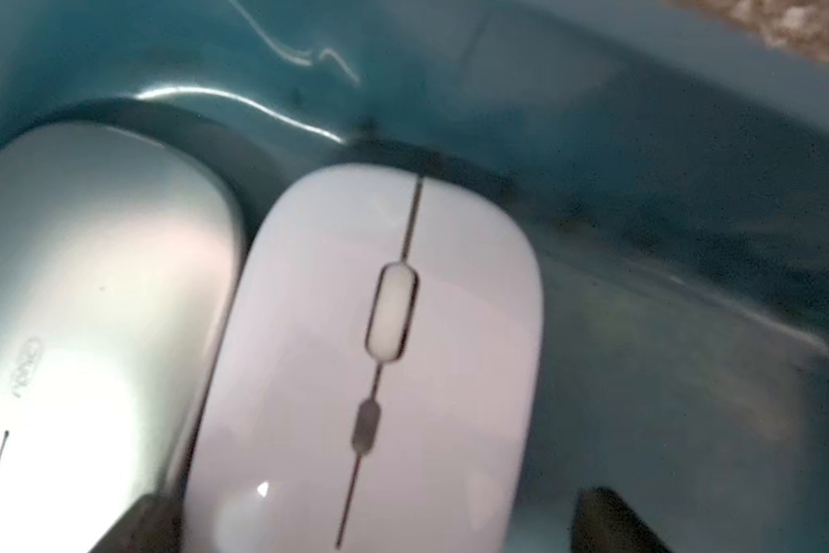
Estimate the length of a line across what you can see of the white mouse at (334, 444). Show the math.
True size ≈ 5.5 cm
Edge pixels: (202, 417), (516, 482)
Size in pixels = √((516 − 202)² + (482 − 417)²) = 321 px
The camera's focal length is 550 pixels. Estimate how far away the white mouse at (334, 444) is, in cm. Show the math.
Depth = focal length × true size / size in pixels = 550 × 5.5 / 321 = 9.4 cm
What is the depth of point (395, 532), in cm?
9.1
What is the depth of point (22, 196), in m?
0.103
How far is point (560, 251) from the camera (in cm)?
11.6
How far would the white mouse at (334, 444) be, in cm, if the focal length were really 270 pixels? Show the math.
Depth = focal length × true size / size in pixels = 270 × 5.5 / 321 = 4.6 cm
